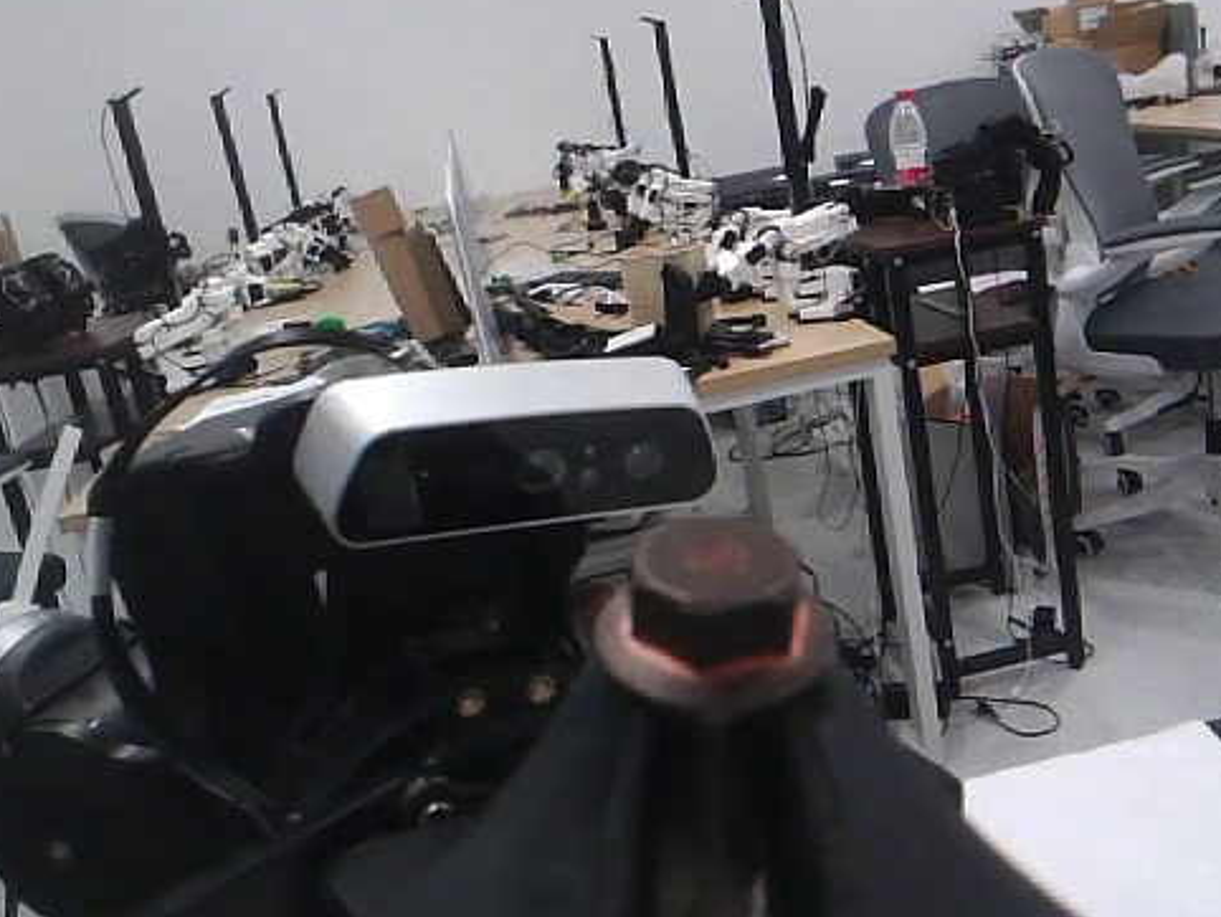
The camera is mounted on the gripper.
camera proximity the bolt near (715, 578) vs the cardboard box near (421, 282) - the bolt
